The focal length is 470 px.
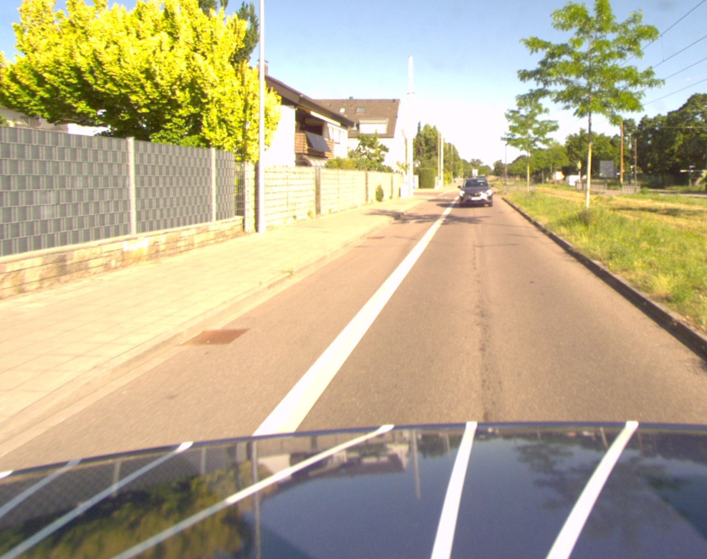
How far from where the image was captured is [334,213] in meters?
20.3

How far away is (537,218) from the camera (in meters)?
16.4

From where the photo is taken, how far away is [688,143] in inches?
2109

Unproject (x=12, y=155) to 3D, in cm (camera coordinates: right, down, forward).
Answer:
(-414, -165, 706)

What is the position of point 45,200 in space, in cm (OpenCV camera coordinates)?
(-398, -116, 756)

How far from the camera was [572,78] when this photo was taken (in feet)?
31.9

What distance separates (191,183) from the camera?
1073 cm

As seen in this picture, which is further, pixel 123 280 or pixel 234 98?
pixel 234 98

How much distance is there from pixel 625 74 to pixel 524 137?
13.3m

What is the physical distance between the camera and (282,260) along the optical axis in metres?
10.4

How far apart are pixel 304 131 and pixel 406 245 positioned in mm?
24406

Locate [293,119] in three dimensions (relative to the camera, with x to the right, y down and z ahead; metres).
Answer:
(-3.39, -9.46, 28.72)

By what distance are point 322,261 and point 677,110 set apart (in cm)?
6427

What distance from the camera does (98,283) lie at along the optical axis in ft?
27.8

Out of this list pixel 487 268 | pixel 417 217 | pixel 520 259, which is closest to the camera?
pixel 487 268

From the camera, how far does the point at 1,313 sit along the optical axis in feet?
22.9

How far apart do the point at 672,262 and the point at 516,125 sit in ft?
63.4

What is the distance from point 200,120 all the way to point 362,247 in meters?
6.12

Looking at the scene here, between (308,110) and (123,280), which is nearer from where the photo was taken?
(123,280)

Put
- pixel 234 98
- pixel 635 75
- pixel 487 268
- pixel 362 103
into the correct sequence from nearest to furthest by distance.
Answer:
pixel 487 268, pixel 635 75, pixel 234 98, pixel 362 103

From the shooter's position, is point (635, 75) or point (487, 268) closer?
point (487, 268)

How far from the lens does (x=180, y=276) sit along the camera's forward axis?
8.89 m

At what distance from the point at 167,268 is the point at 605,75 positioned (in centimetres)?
994
